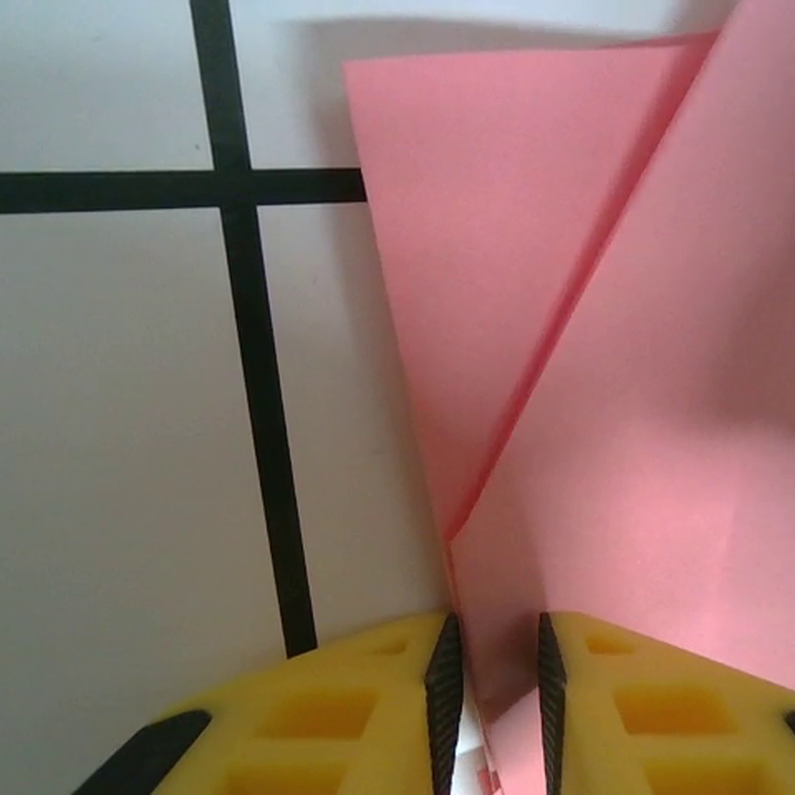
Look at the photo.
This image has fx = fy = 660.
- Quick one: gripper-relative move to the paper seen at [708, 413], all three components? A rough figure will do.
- 3 centimetres right, 3 centimetres up and 2 centimetres forward from the fingertips.
